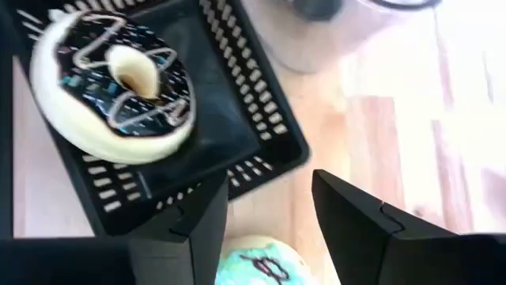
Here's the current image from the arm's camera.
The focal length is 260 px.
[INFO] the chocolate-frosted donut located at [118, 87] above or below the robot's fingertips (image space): Above
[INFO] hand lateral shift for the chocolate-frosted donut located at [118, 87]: 7.6 centimetres to the left
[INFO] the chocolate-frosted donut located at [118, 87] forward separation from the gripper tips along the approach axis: 3.1 centimetres
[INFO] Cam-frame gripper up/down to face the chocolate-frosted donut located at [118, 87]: Up
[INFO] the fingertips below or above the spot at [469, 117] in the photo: Below
